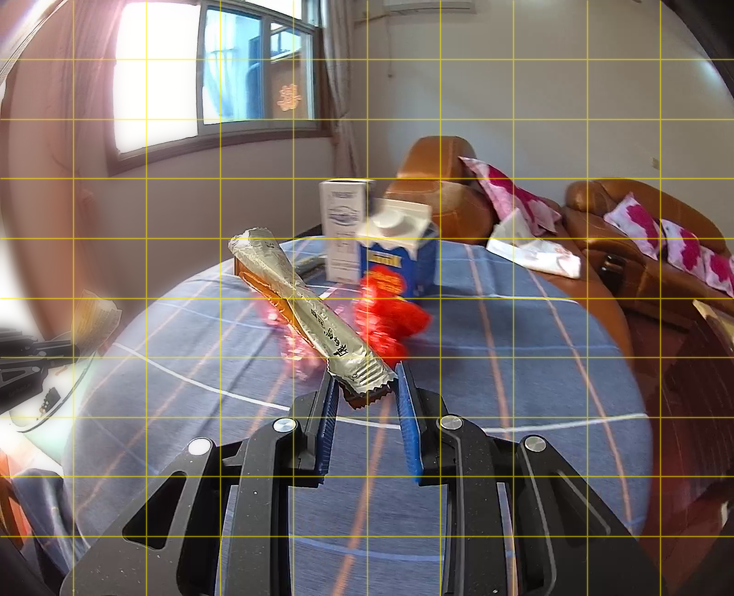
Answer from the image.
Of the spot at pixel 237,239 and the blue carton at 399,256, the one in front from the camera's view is the spot at pixel 237,239.
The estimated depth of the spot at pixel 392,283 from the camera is 31.0 cm.
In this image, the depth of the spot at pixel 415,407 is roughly 8.5 cm.
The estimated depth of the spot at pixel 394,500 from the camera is 13.5 cm.
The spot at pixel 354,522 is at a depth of 12.4 cm.
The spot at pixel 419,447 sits 7.0 cm from the camera.
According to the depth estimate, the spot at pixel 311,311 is 13.6 cm from the camera.
